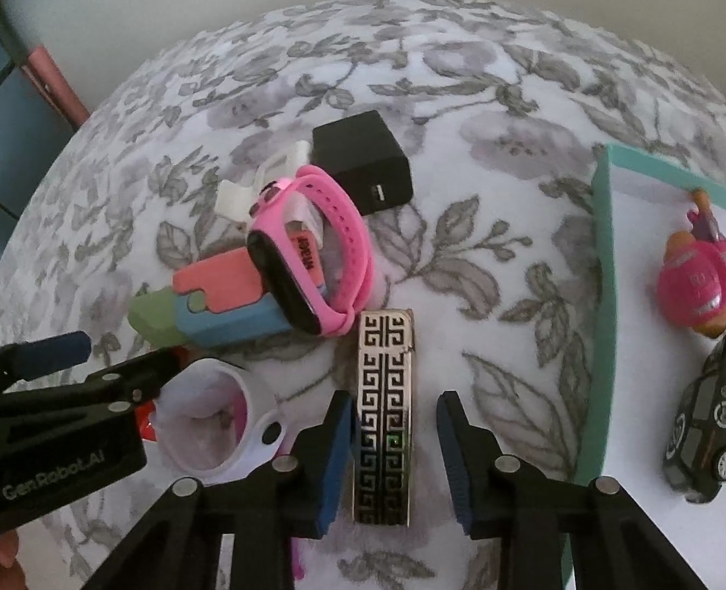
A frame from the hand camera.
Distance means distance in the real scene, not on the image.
The Euclidean distance from the spot at pixel (172, 360) to the spot at pixel (158, 438) measures 3.5 centimeters.
The z-distance from the camera to the spot at pixel (531, 456) is 10.5 centimeters.
Between the spot at pixel (116, 374) and the spot at pixel (314, 76), the one lying at greater depth is the spot at pixel (314, 76).
